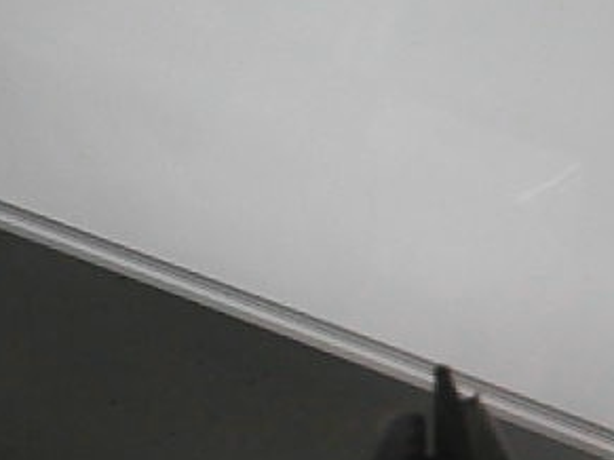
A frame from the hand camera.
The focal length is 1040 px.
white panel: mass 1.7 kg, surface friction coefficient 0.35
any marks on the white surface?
Yes, there's a faint light diagonal streak on its right side.
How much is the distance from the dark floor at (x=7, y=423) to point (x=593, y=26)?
approx 101.1 cm
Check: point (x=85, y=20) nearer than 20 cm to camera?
Nope.
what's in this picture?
A plain whitish surface with a ridged light-grey edge running diagonally, a dark area below it, and a blurry dark shape, probably the gripper, at the bottom.
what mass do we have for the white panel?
The white panel's mass is listed as 1.7 kg.
